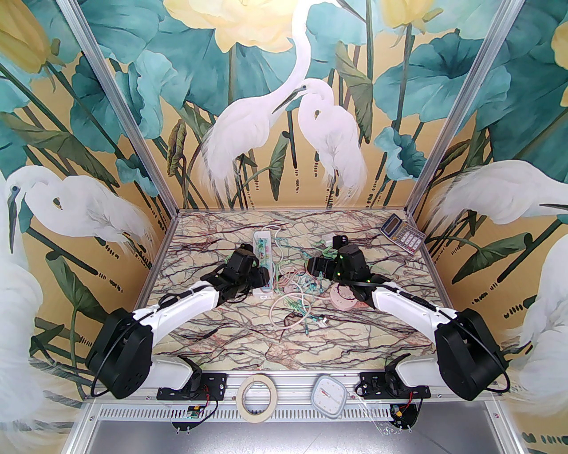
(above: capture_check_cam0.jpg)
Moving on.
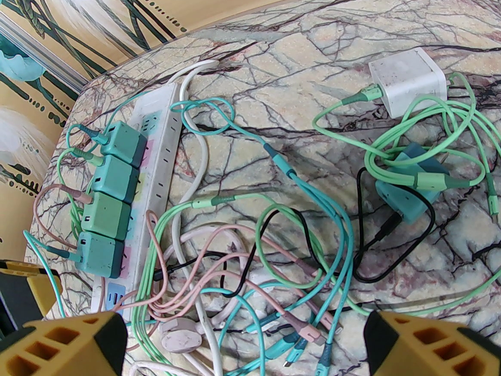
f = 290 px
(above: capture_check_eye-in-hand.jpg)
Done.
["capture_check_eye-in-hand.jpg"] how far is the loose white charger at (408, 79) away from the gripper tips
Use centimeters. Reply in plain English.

Distance from the fingertips to the loose white charger at (408, 79): 19.8 centimeters.

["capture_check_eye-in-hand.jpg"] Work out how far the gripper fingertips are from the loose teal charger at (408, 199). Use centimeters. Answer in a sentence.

The loose teal charger at (408, 199) is located 13.6 centimeters from the end effector's fingertips.

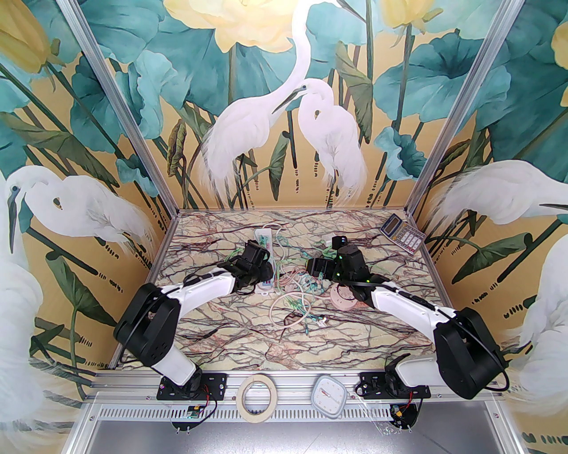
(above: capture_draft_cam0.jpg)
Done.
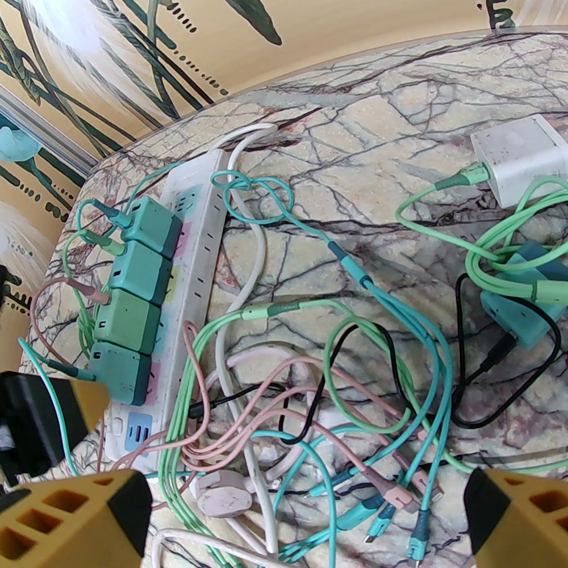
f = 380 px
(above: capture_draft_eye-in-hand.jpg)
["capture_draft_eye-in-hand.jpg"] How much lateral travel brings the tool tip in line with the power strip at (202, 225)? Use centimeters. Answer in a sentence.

The lateral offset of the power strip at (202, 225) from the gripper fingertips is 9.6 centimeters to the left.

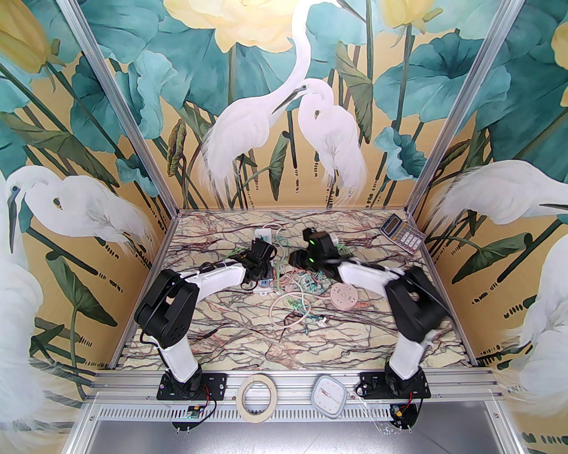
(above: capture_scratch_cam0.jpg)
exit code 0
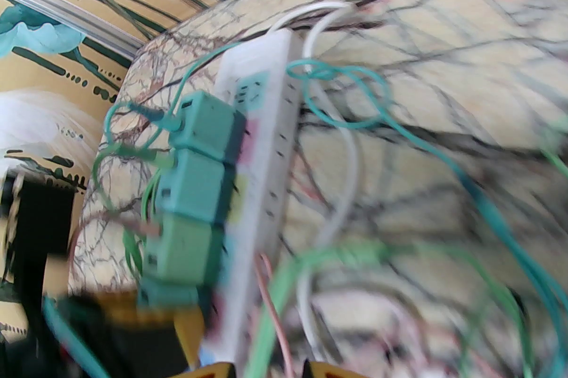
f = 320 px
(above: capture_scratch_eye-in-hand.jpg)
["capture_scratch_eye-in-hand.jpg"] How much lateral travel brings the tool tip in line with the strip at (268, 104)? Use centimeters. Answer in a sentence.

Measured sideways from the fingers, the position of the strip at (268, 104) is 0.5 centimeters to the left.

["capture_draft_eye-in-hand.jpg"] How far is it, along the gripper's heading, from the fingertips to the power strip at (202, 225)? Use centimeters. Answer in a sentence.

The remaining forward travel before the fingers are even with the power strip at (202, 225) is 24.6 centimeters.

